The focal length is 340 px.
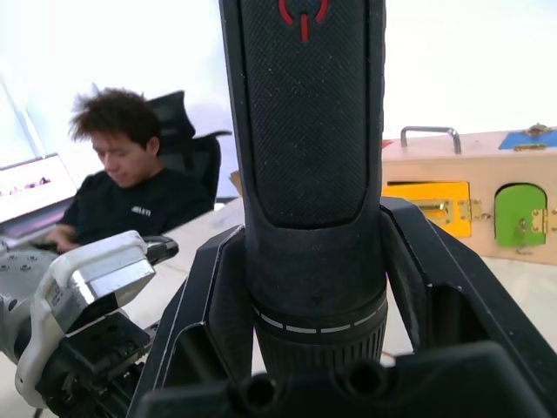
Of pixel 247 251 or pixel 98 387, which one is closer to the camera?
pixel 247 251

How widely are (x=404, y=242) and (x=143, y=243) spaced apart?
142 mm

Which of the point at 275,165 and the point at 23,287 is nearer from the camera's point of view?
the point at 275,165

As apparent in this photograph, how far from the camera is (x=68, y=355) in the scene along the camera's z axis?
18.2 cm

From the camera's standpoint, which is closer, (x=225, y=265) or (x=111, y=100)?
(x=225, y=265)

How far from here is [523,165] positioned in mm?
333

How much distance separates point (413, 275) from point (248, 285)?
3.9 cm

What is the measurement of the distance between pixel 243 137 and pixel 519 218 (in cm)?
37.9

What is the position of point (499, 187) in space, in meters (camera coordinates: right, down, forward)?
(0.230, -0.020, 0.353)

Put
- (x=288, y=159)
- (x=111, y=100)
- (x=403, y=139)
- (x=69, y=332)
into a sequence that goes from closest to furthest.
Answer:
(x=288, y=159)
(x=69, y=332)
(x=403, y=139)
(x=111, y=100)

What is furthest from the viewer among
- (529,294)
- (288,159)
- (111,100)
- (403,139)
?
(111,100)

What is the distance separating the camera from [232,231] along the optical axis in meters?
0.093

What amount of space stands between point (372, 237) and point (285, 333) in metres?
0.031

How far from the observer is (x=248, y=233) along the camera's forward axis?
7.9 cm

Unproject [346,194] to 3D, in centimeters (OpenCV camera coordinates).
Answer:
(1.4, -0.3, 7.0)

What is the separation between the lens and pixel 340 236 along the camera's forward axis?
7.3 cm

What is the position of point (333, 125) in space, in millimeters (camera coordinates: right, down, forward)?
(10, -15, 65)

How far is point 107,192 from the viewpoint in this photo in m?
1.046

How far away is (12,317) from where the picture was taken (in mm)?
207

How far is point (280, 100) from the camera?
2.52 inches

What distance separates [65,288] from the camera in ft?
0.497

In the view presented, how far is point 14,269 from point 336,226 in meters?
0.248

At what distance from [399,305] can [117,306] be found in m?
0.164
